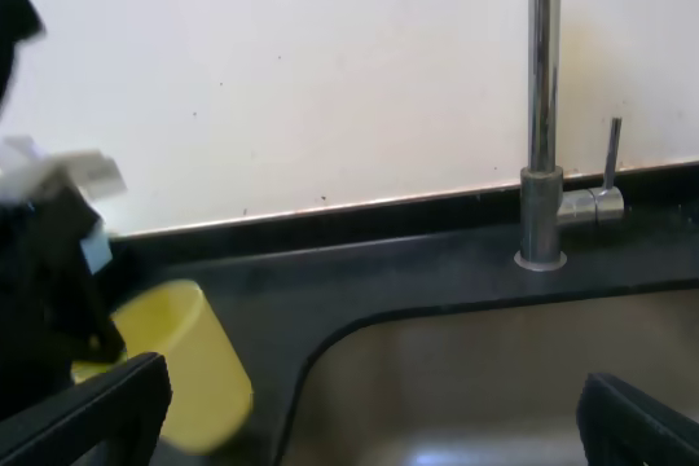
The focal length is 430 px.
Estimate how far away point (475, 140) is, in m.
0.459
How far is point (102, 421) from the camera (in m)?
0.074
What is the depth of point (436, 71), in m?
0.430
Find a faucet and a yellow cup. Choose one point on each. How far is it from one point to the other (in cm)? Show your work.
Faucet: at (554, 209), depth ≈ 37.2 cm
Yellow cup: at (166, 322), depth ≈ 28.3 cm
Gap across the image ≈ 30.9 cm
Depth gap = 37.2 - 28.3 = 8.9 cm
Straight-line distance = √(gap across the image² + depth gap²) = √(30.9² + 8.9²) = 32.2 cm
